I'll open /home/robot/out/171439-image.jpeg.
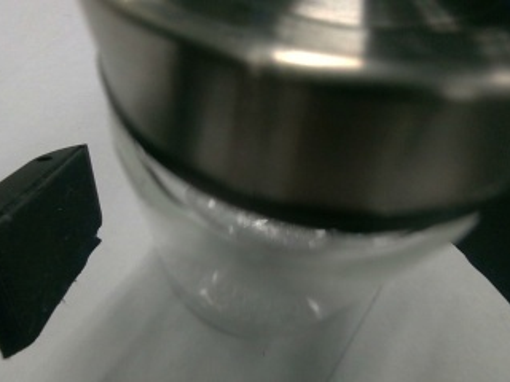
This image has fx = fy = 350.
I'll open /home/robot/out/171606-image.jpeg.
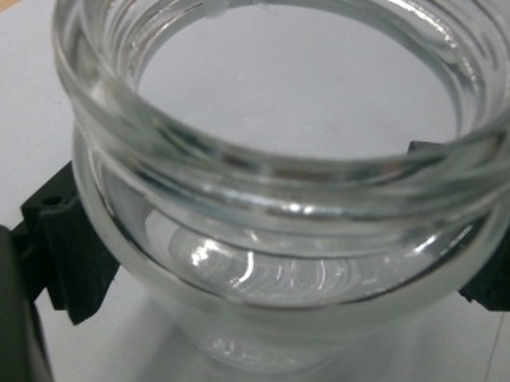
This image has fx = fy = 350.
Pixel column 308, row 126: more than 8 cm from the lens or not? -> Yes.
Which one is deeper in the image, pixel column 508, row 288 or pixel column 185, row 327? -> pixel column 185, row 327
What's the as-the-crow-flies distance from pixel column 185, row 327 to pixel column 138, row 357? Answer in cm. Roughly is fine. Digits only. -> 2
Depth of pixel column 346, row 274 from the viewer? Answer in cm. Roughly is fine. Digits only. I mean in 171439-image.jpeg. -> 11
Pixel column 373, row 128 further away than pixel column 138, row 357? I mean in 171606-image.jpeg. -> Yes.
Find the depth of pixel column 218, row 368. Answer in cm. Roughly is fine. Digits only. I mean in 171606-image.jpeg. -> 10
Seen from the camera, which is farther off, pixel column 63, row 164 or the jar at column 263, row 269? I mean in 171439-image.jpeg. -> jar at column 263, row 269
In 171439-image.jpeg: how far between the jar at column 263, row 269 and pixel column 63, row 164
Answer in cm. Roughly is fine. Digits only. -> 6
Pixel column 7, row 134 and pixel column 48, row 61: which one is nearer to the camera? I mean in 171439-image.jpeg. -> pixel column 7, row 134
